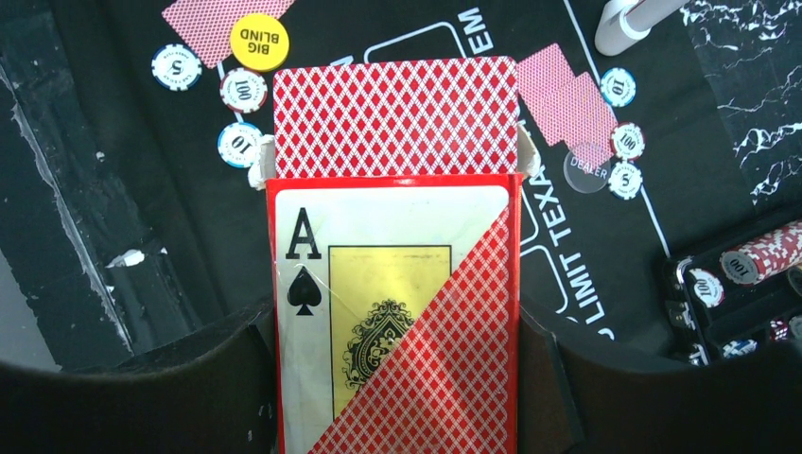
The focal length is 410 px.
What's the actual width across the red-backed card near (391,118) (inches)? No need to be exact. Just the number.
1
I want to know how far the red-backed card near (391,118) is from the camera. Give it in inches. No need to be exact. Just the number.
4
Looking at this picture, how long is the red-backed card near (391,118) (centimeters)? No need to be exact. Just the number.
6
